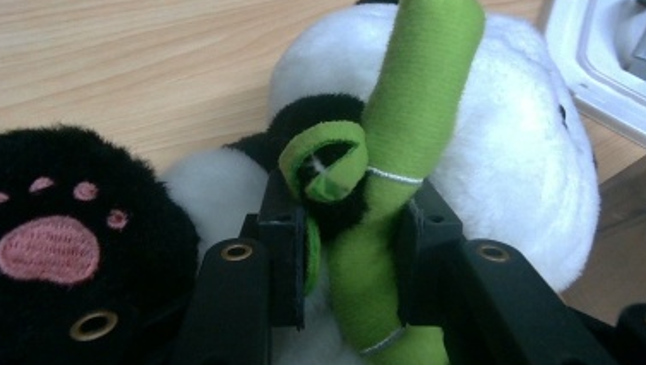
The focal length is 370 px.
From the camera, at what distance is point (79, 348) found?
0.051 m

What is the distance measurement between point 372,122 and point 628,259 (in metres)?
0.252

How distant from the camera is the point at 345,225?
90 millimetres

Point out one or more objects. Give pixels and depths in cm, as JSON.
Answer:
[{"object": "green bamboo stalk", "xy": [377, 208], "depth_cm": 8.7}]

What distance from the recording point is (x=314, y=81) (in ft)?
0.402

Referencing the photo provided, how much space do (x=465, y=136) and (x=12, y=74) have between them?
253 mm

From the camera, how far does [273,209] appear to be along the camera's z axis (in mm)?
81

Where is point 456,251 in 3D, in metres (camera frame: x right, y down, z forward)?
(0.027, 0.014, 0.076)

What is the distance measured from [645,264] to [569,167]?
0.203 m

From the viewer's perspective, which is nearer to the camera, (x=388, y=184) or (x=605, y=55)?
(x=388, y=184)

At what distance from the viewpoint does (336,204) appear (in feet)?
0.292

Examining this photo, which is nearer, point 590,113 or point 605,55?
point 590,113

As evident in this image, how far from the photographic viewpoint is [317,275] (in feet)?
0.304

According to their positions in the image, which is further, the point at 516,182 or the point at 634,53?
the point at 634,53

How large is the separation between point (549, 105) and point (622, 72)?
307mm

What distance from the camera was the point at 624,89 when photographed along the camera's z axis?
32.0 cm

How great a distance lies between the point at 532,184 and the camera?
0.100m

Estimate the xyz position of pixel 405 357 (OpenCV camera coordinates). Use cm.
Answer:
(1.9, 4.2, 8.9)
